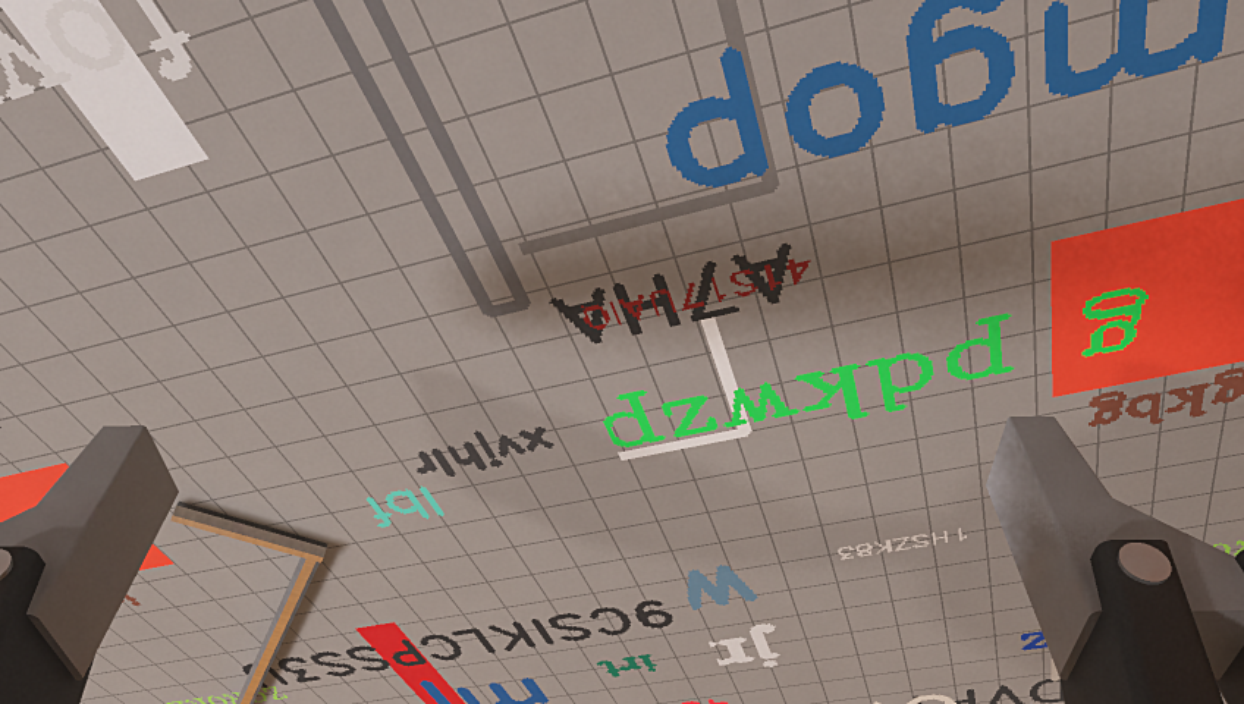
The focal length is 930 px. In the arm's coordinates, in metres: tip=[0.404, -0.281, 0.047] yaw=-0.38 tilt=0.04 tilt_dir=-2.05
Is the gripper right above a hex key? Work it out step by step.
Hex key: pixel (292, 593)
Going straight down, the gripper lands at: (585, 301)
Offset right in the picture ≈ -0.062 m
Offset up in the picture ≈ -0.070 m
Picture right, in the arm's axes = (cos(yaw), sin(yaw)) = (cos(-0.38), sin(-0.38)) = (0.929, -0.371)
Picture up, in the arm's axes = (-sin(yaw), cos(yaw)) = (0.371, 0.929)
Move = offset right × picture right + offset up × picture up = -0.062 × (0.929, -0.371) + (-0.070) × (0.371, 0.929) = (-0.084, -0.042) m
Goal = tip + move = (0.404, -0.281) + (-0.084, -0.042) = (0.320, -0.323) m
Distance to move = √((-0.084)² + (-0.042)²) = 0.094 m
Lined up (within 0.02 m)? 0.094 ≥ 0.02, so no
